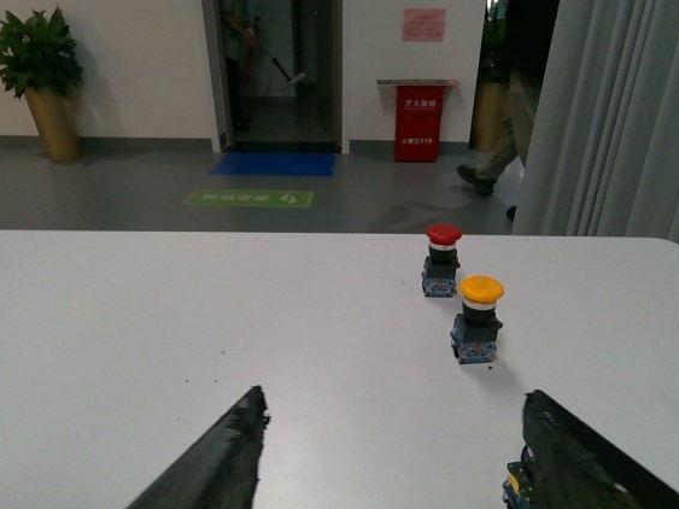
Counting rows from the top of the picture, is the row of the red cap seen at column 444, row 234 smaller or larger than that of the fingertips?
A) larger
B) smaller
B
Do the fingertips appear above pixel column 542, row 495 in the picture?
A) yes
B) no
A
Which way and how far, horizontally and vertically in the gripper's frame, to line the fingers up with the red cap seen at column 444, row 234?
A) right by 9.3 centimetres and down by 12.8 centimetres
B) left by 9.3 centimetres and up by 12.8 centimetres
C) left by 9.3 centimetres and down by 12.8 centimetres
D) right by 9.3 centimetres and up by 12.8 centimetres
A
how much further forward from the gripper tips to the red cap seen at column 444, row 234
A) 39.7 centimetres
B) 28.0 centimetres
A
